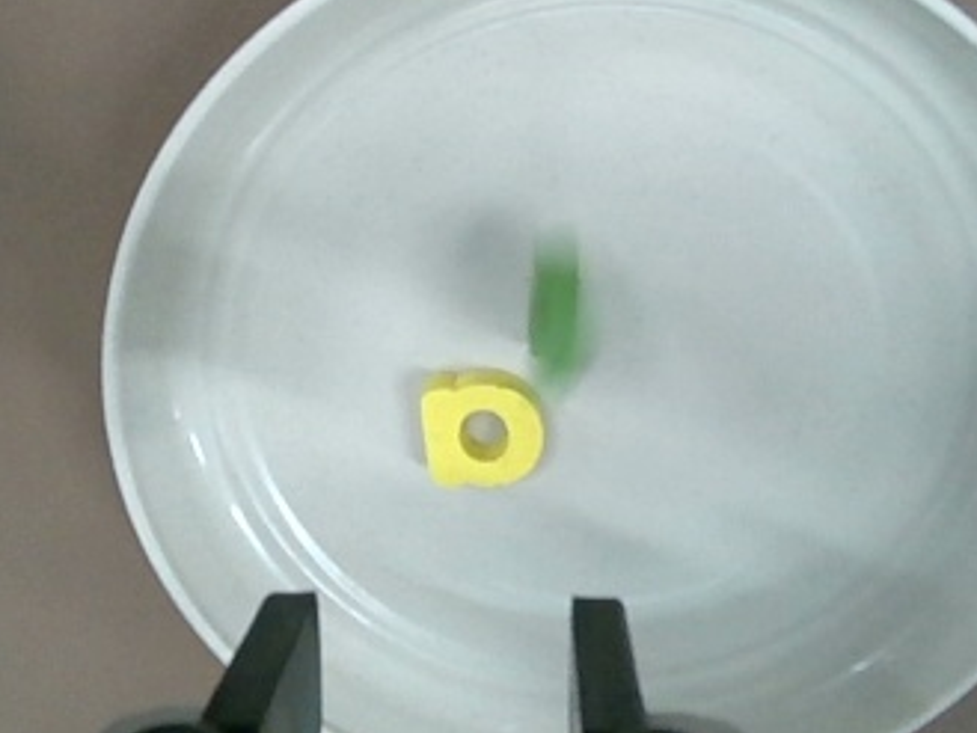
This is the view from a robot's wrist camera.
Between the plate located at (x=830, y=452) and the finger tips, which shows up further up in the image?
The plate located at (x=830, y=452) is further up in the image.
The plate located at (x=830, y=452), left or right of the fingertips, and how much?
7.8 centimeters right to line up with the plate located at (x=830, y=452).
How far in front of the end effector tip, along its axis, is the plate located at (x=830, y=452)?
Around 8.5 centimeters to go.
